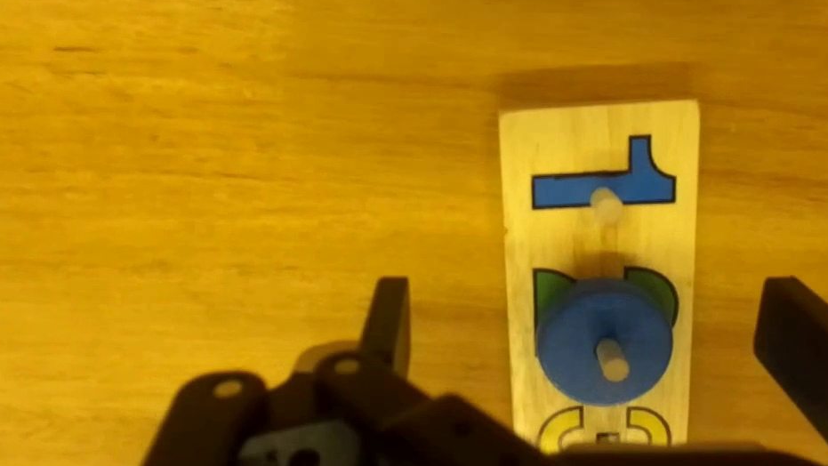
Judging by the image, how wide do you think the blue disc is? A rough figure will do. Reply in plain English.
To grasp the blue disc, the gripper must open about 38mm.
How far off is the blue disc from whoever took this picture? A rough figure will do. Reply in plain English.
The depth at the blue disc is 184mm.
